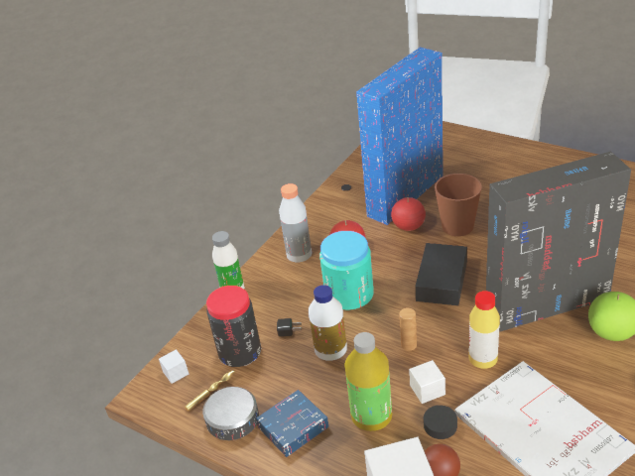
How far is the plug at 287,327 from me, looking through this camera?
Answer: Roughly 1.41 meters.
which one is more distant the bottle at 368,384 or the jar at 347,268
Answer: The jar is further away.
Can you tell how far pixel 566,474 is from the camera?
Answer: Roughly 1.14 meters from the viewpoint.
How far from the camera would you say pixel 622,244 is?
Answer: Somewhere near 1.52 meters.
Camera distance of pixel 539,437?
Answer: Its depth is about 1.19 meters.
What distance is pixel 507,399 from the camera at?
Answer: The depth is 1.25 meters.
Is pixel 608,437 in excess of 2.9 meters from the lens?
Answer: no
